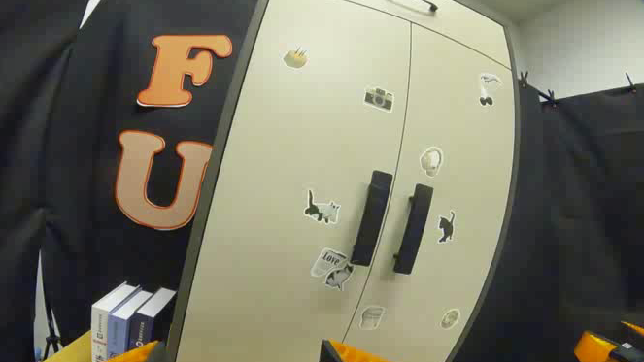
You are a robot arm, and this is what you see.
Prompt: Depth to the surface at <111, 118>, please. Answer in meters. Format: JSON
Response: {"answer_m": 0.792}

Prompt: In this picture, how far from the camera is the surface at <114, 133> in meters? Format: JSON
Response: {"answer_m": 0.793}

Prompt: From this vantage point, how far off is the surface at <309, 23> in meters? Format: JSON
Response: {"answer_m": 0.446}

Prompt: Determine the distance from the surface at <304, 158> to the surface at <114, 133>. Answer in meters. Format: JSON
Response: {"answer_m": 0.722}

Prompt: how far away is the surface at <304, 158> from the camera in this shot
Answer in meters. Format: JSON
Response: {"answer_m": 0.430}

